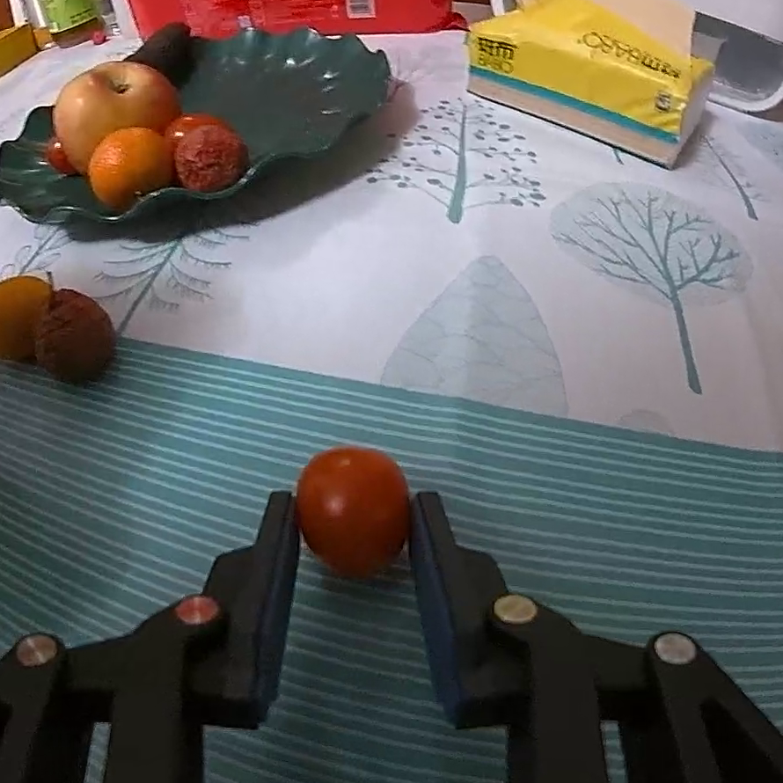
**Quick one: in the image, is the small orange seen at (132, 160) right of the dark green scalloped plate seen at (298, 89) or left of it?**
left

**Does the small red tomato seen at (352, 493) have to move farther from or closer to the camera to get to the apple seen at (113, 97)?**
farther

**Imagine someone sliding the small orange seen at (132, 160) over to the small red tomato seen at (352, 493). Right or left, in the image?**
right

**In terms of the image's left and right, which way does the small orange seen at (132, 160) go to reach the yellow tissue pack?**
right

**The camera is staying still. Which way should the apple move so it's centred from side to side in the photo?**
right

